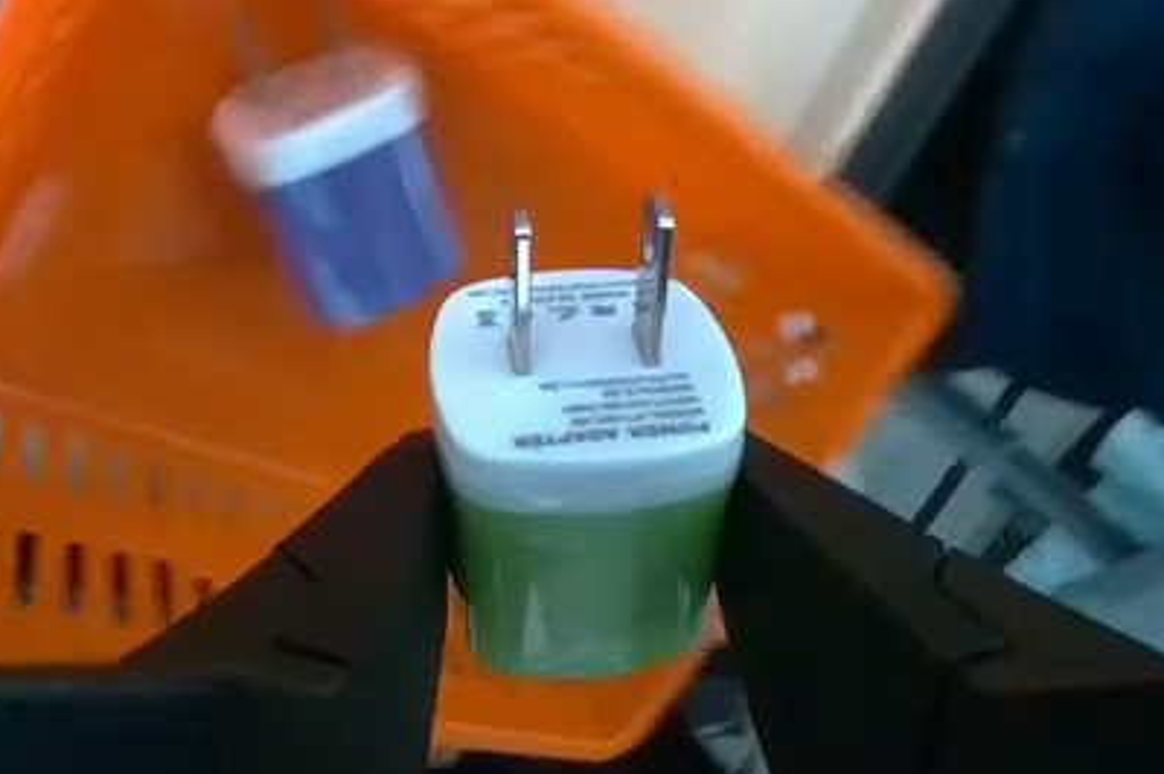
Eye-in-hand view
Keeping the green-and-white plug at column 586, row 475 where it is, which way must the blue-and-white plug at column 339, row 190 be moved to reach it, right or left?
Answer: right
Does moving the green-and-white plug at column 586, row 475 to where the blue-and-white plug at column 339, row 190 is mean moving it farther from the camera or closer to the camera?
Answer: farther
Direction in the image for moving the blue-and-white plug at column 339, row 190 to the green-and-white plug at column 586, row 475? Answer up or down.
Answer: down
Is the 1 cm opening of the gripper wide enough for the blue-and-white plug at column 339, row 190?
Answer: no
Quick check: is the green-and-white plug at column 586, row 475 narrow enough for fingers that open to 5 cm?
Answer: yes
